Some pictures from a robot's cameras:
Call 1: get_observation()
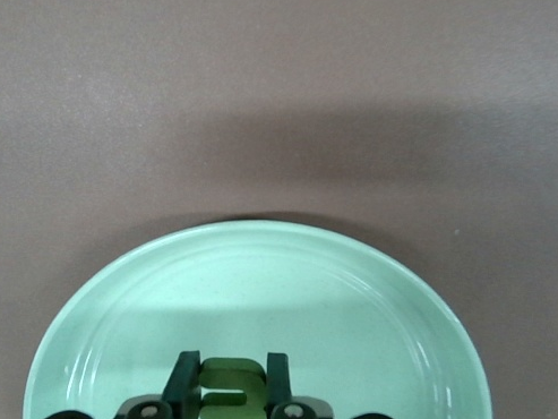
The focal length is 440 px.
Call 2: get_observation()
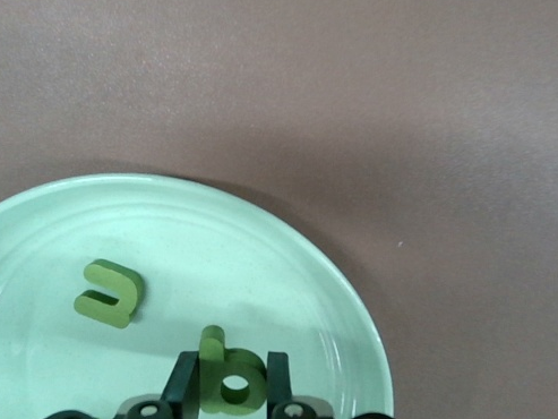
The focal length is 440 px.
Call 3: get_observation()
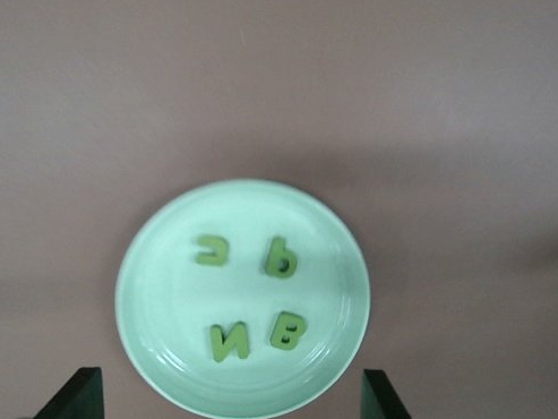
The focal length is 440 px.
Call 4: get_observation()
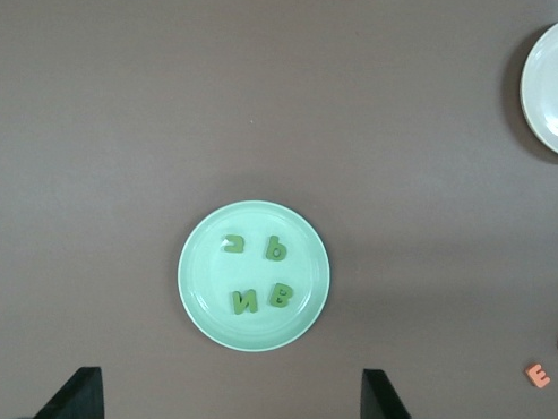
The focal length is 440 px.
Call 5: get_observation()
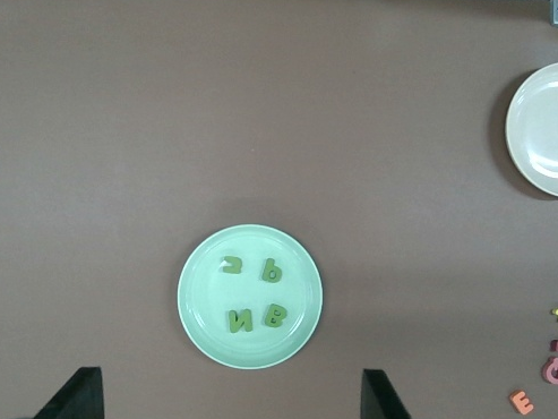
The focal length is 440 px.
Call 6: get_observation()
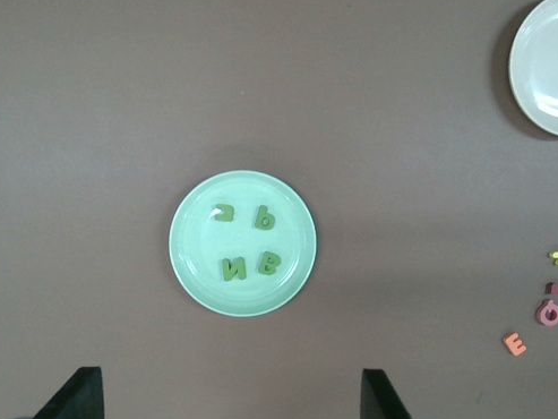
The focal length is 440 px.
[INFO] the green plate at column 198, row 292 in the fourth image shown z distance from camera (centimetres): 58.3
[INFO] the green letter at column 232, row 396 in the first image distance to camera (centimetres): 15.2
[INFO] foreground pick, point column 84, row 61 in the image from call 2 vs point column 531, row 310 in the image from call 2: point column 84, row 61 in the image from call 2
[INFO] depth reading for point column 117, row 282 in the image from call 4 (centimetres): 58.2
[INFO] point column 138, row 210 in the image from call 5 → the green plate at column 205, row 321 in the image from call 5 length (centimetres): 18.4
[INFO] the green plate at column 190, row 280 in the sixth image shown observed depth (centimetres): 60.0
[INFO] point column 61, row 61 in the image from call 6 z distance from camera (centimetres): 58.5
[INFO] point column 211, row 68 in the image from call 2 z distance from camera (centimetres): 16.9
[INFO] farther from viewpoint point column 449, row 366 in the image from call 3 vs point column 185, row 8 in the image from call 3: point column 449, row 366 in the image from call 3
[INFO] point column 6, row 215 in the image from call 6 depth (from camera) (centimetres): 58.7
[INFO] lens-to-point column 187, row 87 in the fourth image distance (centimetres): 59.2
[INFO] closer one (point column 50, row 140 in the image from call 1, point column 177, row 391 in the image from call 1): point column 177, row 391 in the image from call 1
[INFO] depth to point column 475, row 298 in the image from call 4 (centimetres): 62.8
